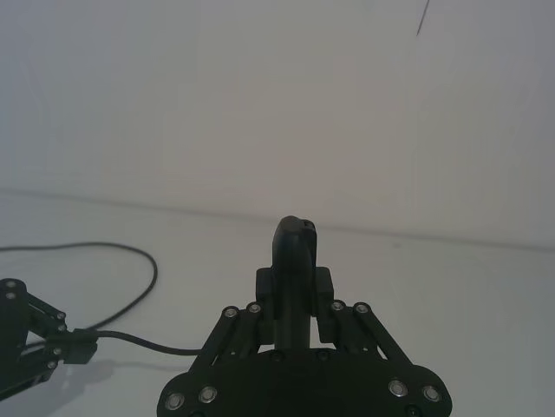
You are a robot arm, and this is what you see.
| the surface at (332,196) range from camera | 0.577m |
| camera-to-surface at (451,187) distance | 0.538m |
| range to the surface at (34,242) | 0.474m |
